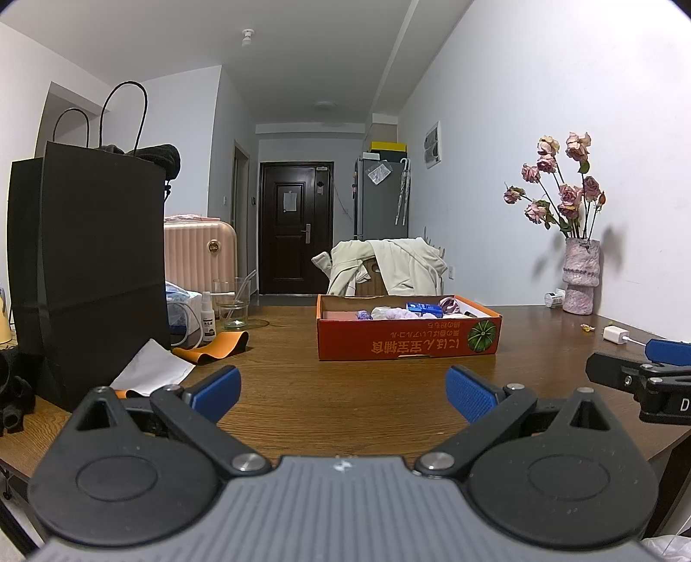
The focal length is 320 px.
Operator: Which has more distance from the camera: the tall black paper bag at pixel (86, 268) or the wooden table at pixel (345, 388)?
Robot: wooden table
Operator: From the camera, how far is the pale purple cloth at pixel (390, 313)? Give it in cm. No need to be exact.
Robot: 56
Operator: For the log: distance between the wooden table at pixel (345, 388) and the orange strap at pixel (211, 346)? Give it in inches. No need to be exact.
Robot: 11
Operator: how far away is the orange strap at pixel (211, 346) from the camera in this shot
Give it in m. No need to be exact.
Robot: 0.54
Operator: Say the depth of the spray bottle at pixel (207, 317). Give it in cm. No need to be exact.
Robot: 58
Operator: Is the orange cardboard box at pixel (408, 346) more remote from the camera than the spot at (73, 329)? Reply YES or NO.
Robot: YES.
